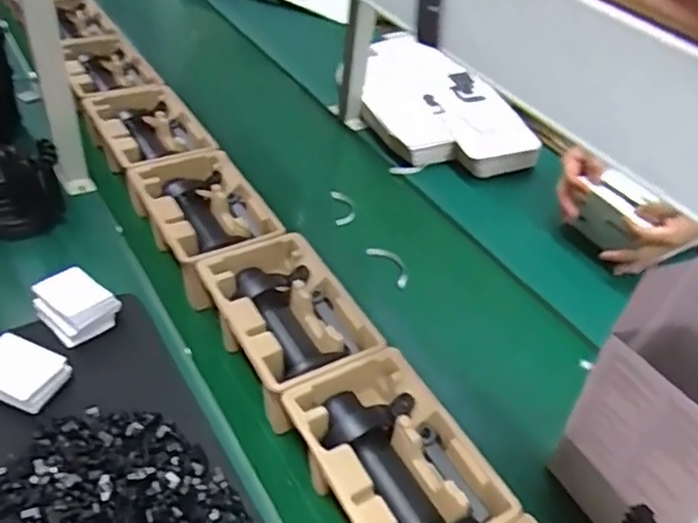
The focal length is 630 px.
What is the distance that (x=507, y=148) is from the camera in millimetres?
1267

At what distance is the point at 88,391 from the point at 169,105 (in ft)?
1.71

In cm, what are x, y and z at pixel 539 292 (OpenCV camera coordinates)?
(41.7, 6.7, 137.9)

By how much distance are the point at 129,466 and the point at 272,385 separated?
0.16 meters

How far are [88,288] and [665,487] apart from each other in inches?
27.51

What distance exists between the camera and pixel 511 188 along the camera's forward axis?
129.4 centimetres

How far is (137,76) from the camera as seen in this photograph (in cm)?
116.8

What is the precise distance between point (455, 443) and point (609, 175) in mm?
646

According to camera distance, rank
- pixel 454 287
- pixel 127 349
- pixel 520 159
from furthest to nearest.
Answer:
pixel 454 287, pixel 520 159, pixel 127 349

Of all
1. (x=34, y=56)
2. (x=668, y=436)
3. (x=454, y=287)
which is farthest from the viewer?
(x=34, y=56)

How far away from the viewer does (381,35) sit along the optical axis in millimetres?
1399

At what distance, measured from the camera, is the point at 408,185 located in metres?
1.31

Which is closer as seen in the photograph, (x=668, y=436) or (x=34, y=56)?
(x=668, y=436)

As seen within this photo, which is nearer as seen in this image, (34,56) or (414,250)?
(414,250)

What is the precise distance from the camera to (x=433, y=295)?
148.0cm

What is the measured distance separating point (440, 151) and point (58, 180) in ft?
2.20

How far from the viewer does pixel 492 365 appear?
145.9 cm

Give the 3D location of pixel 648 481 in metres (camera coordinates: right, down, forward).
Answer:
(0.295, 0.216, 0.621)

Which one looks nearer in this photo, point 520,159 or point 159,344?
point 159,344

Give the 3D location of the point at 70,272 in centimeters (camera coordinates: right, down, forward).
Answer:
(-36.2, 1.5, 83.2)

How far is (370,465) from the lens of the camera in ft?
2.14

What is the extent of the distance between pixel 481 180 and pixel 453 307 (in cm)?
34.3

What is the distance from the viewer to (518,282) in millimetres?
1426
